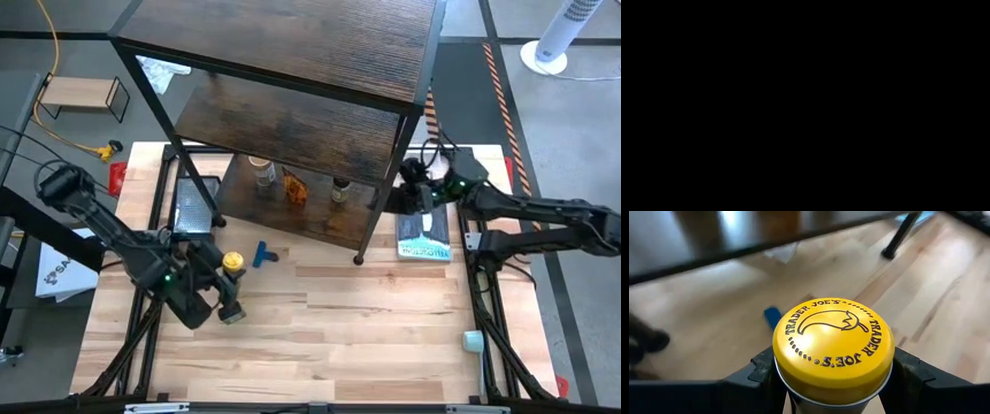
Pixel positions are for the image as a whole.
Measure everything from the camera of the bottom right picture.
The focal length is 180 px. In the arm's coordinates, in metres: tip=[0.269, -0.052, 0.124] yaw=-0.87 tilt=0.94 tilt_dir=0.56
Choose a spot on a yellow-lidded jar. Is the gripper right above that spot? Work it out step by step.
Yellow-lidded jar: at (833, 346)
Going straight down, the gripper lands at: (827, 345)
Gap right in the image: about -0.009 m, after correcting for the viewing angle (in raw pixels, the point is right of the landing spot)
Gap up in the image: about -0.016 m
Image right, in the arm's axes = (cos(yaw), sin(yaw)) = (cos(-0.87), sin(-0.87)) = (0.645, -0.764)
Image up, in the arm's axes = (-sin(yaw), cos(yaw)) = (0.764, 0.645)
Move = gap right * image right + gap up * image up = -0.009 * (0.645, -0.764) + (-0.016) * (0.764, 0.645) = (-0.018, -0.003) m
Target = tip + move = (0.269, -0.052) + (-0.018, -0.003) = (0.251, -0.055) m
Distance to move = sqrt((-0.018)^2 + (-0.003)^2) = 0.018 m
Lined up (within 0.02 m)? 0.018 < 0.02, so yes
